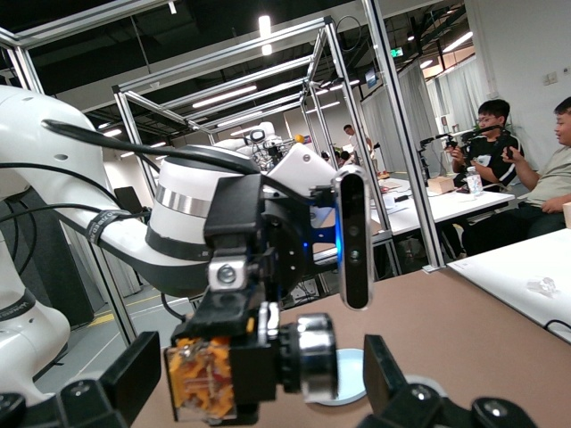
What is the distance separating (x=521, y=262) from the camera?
3.512ft

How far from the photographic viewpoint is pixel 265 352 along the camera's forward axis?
177 millimetres

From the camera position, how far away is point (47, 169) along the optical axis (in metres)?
0.387

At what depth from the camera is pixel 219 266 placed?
0.205 m

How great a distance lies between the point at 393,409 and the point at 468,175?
7.514 ft

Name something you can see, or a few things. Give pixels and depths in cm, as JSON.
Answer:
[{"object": "switch", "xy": [253, 366], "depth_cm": 17.7}]

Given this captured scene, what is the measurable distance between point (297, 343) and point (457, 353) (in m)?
0.724

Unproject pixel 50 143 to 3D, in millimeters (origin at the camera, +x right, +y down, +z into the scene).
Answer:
(-273, -83, 394)

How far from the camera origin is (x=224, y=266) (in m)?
0.205

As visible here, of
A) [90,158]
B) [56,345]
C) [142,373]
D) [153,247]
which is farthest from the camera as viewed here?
[56,345]

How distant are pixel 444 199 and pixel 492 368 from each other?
5.628 ft

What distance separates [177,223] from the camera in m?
0.318

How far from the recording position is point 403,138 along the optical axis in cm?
115.6

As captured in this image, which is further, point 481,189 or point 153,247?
point 481,189

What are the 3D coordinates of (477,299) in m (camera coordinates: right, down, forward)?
(0.527, 0.232, 0.949)

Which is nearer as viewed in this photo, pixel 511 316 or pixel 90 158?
pixel 90 158

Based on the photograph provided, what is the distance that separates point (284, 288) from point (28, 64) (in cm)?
135.8

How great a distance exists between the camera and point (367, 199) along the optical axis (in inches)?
9.75
